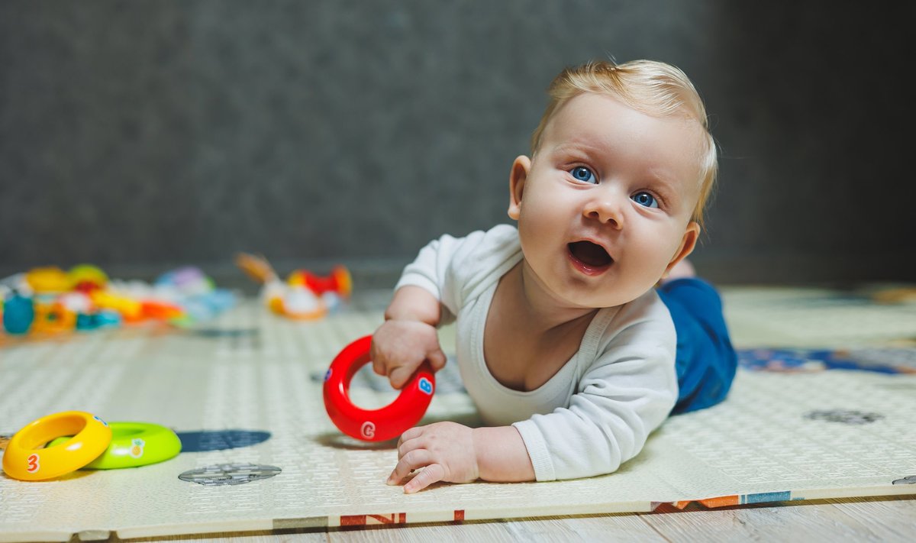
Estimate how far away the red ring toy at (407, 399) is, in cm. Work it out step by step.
Opposite edges: (329, 366), (421, 419)
Actual span ~ 9.7 cm
Span in the image = sqrt((421 - 329)**2 + (419 - 366)**2) = 106 px
Focal length ~ 890 px
Distance = focal length * actual span / span in the image = 890 * 9.7 / 106 = 81.4 cm
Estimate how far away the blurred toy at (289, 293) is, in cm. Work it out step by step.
Opposite edges: (237, 265), (352, 280)
Actual span ~ 24.5 cm
Span in the image = sqrt((352 - 237)**2 + (280 - 265)**2) = 116 px
Distance = focal length * actual span / span in the image = 890 * 24.5 / 116 = 188.0 cm
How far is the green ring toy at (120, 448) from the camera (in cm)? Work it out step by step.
Opposite edges: (46, 447), (179, 438)
Actual span ~ 11.5 cm
Span in the image = sqrt((179 - 46)**2 + (447 - 438)**2) = 133 px
Distance = focal length * actual span / span in the image = 890 * 11.5 / 133 = 77.0 cm
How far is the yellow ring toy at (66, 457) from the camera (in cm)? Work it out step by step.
Opposite edges: (2, 468), (110, 428)
Actual span ~ 9.3 cm
Span in the image = sqrt((110 - 2)**2 + (468 - 428)**2) = 115 px
Distance = focal length * actual span / span in the image = 890 * 9.3 / 115 = 72.0 cm
